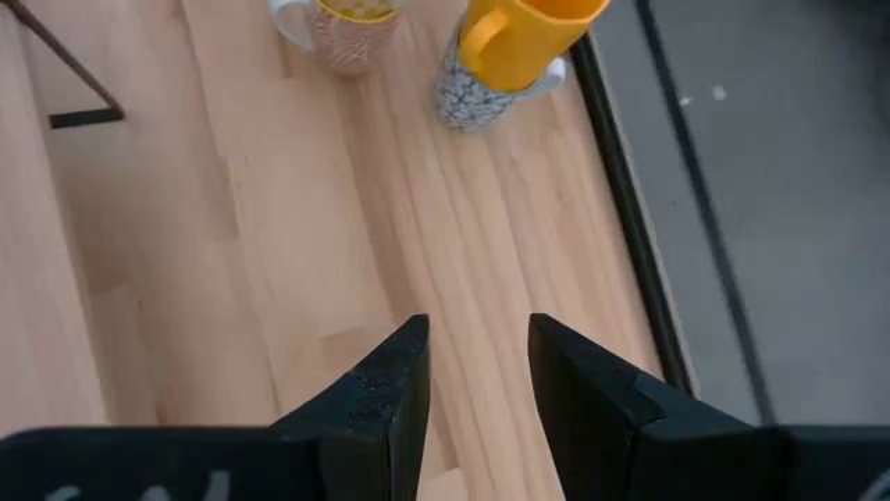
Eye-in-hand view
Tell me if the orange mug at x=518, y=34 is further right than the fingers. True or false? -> True
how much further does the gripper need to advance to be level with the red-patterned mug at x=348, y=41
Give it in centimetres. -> 31.3 cm
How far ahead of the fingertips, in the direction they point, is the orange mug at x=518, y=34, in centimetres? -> 24.5 cm
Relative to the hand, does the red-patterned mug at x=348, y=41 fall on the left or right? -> Left
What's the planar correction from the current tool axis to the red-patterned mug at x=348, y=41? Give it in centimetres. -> 8.9 cm left, then 9.0 cm up
